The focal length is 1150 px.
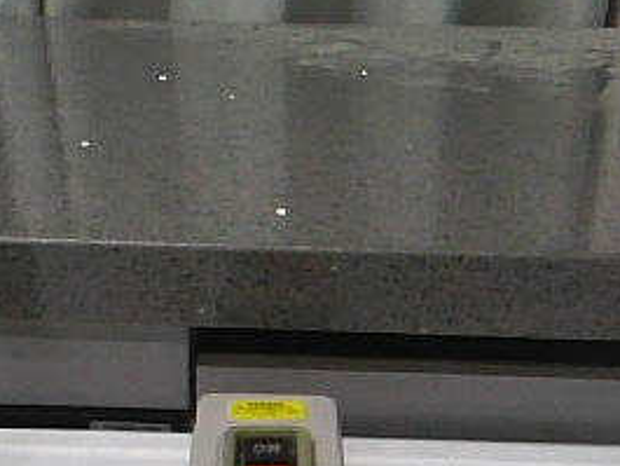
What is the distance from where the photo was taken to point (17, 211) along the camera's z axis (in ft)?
1.754

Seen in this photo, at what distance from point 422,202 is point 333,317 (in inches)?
3.61

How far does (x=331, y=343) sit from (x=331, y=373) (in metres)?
0.014

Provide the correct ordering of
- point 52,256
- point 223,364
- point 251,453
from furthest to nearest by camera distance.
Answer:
point 223,364 > point 52,256 > point 251,453

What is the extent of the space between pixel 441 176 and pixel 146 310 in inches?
7.46

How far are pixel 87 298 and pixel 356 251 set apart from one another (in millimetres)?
120

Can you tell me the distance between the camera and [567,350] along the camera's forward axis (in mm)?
531

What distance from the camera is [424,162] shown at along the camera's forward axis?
63.9 centimetres

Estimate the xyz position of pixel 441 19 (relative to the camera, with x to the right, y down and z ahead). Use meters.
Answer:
(0.124, -0.202, 1.128)

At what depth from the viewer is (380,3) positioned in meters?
1.150

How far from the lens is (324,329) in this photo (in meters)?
0.506

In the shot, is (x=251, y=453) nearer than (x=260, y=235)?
Yes

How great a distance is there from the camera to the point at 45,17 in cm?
106.3

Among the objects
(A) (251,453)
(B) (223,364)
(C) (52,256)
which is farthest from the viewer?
(B) (223,364)

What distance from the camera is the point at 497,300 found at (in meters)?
0.502

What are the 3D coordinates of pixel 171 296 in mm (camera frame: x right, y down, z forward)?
(-61, 28, 502)

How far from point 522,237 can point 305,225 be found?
0.319ft

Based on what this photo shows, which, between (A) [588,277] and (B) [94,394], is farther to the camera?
(B) [94,394]

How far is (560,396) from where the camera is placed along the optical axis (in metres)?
0.533

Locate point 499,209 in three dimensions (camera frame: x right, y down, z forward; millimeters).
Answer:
(91, -11, 562)

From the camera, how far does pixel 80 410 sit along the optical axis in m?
0.537

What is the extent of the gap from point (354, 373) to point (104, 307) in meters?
0.119

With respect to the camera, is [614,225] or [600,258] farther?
[614,225]
